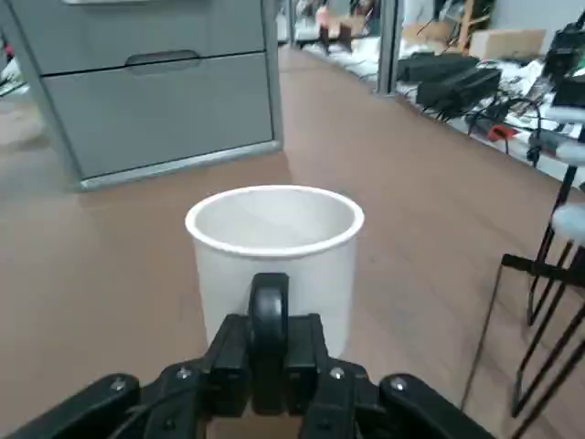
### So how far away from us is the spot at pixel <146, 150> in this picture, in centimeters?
55.3 centimeters.

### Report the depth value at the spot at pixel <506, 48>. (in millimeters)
1313 millimeters.

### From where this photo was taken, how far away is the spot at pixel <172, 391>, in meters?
0.096 meters.

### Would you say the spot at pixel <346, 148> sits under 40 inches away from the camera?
Yes.

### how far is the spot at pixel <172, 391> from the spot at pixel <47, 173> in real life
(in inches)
25.7 inches.

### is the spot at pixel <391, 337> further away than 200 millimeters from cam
Yes.

